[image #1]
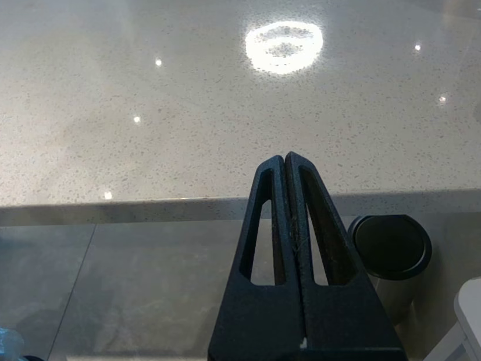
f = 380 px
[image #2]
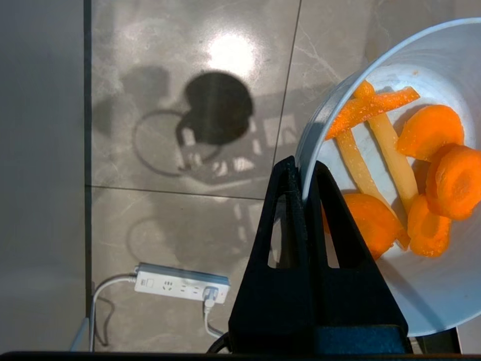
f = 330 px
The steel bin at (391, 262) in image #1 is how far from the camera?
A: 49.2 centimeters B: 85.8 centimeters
B: 85.8 centimeters
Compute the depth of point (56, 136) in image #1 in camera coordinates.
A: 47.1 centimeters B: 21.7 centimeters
A: 47.1 centimeters
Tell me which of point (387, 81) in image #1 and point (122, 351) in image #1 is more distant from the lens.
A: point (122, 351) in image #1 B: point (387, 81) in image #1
A: point (122, 351) in image #1
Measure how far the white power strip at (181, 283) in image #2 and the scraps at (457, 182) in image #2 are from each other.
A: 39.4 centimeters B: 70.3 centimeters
B: 70.3 centimeters
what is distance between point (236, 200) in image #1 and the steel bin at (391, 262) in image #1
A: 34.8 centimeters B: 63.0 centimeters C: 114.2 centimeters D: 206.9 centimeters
B: 63.0 centimeters
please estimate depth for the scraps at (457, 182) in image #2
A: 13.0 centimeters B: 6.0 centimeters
A: 13.0 centimeters
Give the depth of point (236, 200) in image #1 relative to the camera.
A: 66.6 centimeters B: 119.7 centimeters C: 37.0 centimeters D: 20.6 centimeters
C: 37.0 centimeters
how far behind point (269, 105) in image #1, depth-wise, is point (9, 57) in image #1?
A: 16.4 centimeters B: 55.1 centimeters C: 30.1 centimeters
A: 16.4 centimeters
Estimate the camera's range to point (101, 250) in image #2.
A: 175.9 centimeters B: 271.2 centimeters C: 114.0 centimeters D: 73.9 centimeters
D: 73.9 centimeters
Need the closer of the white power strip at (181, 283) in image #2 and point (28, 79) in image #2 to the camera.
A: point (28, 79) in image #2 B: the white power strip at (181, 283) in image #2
A: point (28, 79) in image #2
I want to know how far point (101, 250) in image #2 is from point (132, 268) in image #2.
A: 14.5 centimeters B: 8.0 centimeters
B: 8.0 centimeters
